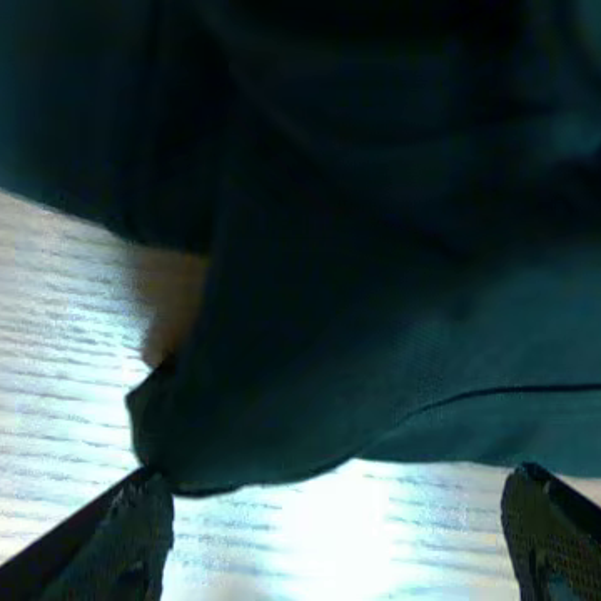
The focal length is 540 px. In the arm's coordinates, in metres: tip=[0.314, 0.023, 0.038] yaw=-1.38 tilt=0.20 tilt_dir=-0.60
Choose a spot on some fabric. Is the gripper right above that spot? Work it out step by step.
Fabric: at (515, 199)
Going straight down, the gripper lands at: (311, 385)
Offset right in the image: about 0.050 m
Offset up in the image: about 0.045 m
Image right, in the arm's axes = (cos(yaw), sin(yaw)) = (cos(-1.38), sin(-1.38)) = (0.190, -0.982)
Image up, in the arm's axes = (-sin(yaw), cos(yaw)) = (0.982, 0.190)
Move = offset right * image right + offset up * image up = 0.050 * (0.190, -0.982) + 0.045 * (0.982, 0.190) = (0.054, -0.041) m
New position = tip + move = (0.314, 0.023) + (0.054, -0.041) = (0.368, -0.018) m
Length of the move = sqrt(0.054^2 + (-0.041)^2) = 0.068 m
Lined up (within 0.02 m)? 0.068 >= 0.02, so no
